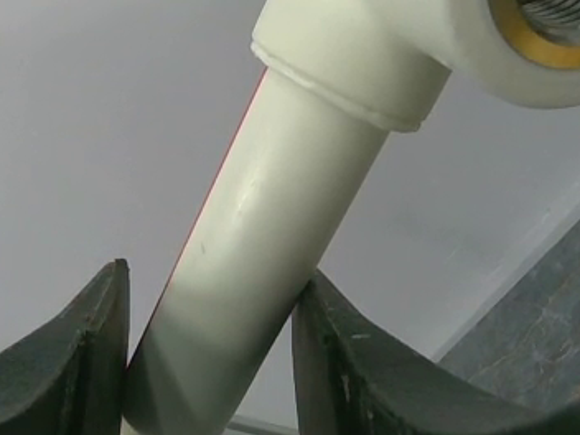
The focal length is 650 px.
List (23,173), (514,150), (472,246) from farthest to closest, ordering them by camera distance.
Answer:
(472,246) > (514,150) > (23,173)

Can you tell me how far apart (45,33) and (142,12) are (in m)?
0.070

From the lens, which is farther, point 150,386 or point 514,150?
point 514,150

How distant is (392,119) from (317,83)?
14 mm

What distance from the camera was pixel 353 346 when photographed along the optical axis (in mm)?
96

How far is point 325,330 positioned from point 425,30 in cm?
4.8

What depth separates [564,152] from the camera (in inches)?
21.43

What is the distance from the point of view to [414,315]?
644 millimetres

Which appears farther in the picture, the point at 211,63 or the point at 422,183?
the point at 422,183

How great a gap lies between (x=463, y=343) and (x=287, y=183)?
56.3 centimetres

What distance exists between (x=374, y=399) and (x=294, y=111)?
0.051m

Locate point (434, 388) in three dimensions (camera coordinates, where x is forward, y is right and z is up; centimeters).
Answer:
(8.2, 1.7, -2.1)

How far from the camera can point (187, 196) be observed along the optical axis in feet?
1.734

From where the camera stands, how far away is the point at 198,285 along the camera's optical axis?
12.1cm

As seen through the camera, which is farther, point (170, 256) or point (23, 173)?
point (170, 256)

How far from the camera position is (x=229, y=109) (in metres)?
0.485

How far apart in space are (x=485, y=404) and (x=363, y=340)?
2.7 cm

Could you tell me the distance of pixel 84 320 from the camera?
0.104 m

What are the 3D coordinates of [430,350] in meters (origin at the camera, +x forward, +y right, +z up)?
(0.669, 0.139, -0.132)

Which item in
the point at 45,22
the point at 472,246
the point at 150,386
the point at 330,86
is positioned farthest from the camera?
the point at 472,246

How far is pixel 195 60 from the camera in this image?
0.457 m

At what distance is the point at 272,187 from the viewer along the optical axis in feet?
0.370

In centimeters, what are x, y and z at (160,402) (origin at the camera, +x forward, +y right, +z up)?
(12.7, -2.6, -3.7)
